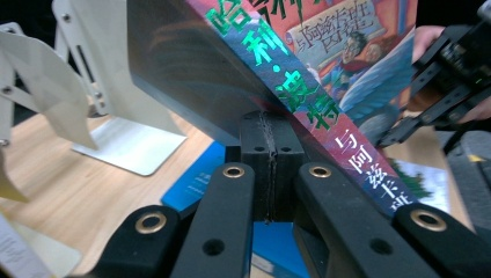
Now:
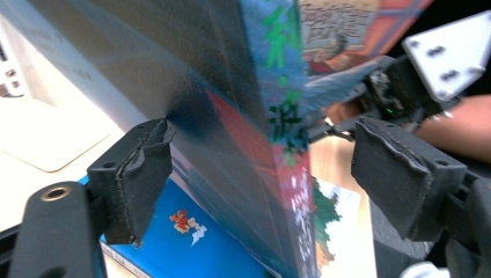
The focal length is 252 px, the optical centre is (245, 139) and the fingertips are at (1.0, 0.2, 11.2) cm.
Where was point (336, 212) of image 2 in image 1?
[424, 189]
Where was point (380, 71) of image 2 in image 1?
[451, 44]
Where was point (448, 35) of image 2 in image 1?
out of view
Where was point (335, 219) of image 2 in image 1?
[425, 196]
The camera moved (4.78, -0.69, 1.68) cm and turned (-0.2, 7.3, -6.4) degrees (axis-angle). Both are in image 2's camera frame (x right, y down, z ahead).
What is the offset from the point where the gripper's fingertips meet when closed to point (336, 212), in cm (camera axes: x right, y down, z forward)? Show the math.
Match in image 1: (424, 189)
Lens distortion: small
Without the rotation = (424, 189) rotated by (0.2, -7.3, 6.4) degrees = (374, 201)
Parallax in x = 374 - 336 = 38 px
Pixels from centre = 374 - 245 = 129 px
Depth = (focal length * move right - pixels from centre * move ahead) / parallax = (252 * 4.78 - 129 * 1.68) / 38 = (1204.56 - 216.72) / 38 = 987.84 / 38 = 26.0 cm
Right of the camera = (x - centre x) * depth / focal length = (336 - 245) * 26.0 / 252 = 9.4 cm
Down from the camera = (y - centre y) * depth / focal length = (212 - 139) * 26.0 / 252 = 7.5 cm
From the fingertips = (right, down, depth) - fingertips = (9.4, 7.5, 26.0) - (1.0, 0.2, 11.2) = (8.4, 7.3, 14.8) cm
Between the fingers? no
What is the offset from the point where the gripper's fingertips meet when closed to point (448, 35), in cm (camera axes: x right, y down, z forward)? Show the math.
Match in image 1: out of view, so can't triangulate
Estimated depth: about 19.4 cm
Right of the camera: about 15.8 cm
Down from the camera: about -8.1 cm
From the fingertips = (right, down, depth) - fingertips = (15.8, -8.1, 19.4) - (1.0, 0.2, 11.2) = (14.8, -8.3, 8.2) cm
Between the fingers? no
